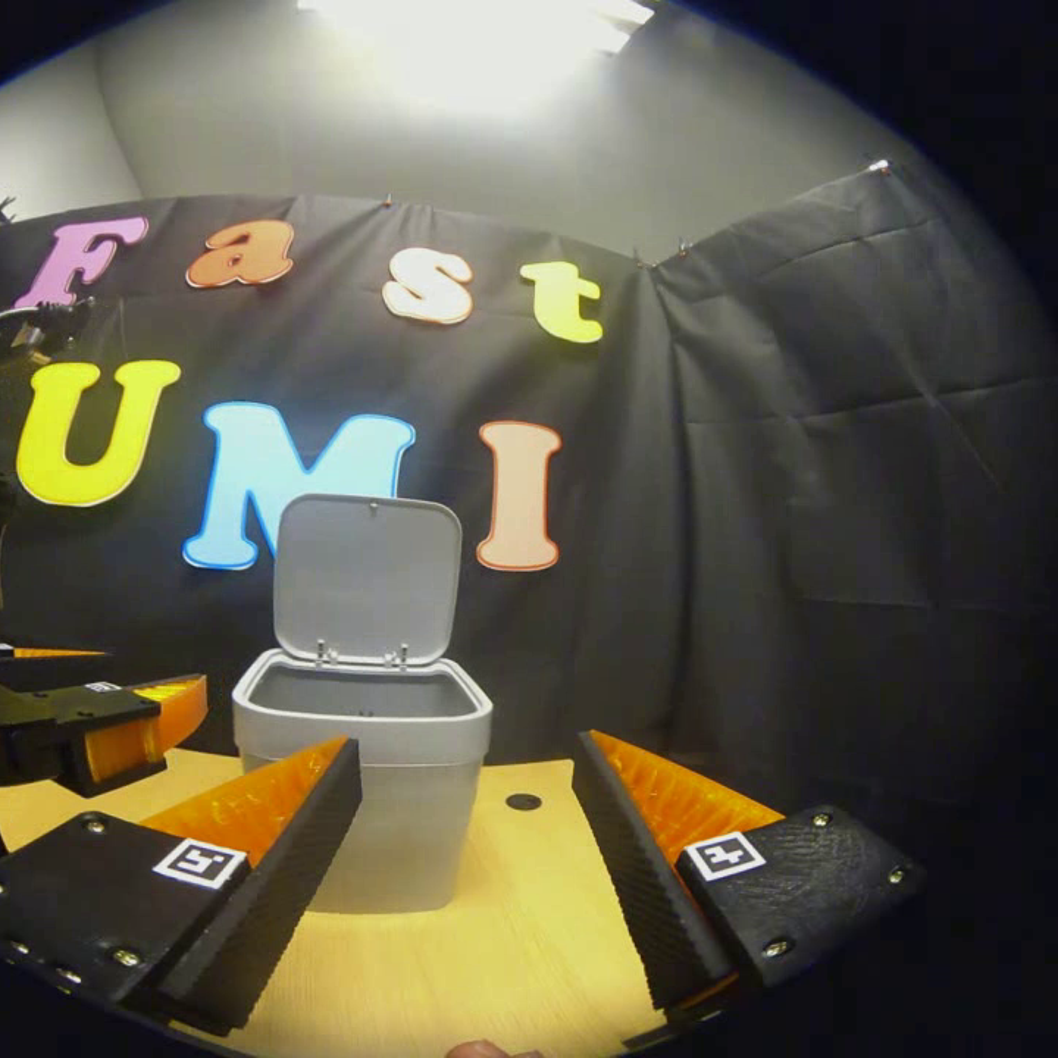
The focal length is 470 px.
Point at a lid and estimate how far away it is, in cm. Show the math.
Pixel: (365, 576)
Opposite edges: (273, 572), (458, 587)
Size in the image = sqrt((458 - 273)^2 + (587 - 572)^2) = 186 px
Actual size ≈ 20.7 cm
Depth = focal length * actual size / size in the image = 470 * 20.7 / 186 = 52.3 cm
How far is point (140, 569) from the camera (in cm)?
61.0
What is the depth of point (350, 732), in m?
0.279
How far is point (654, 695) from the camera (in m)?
0.891
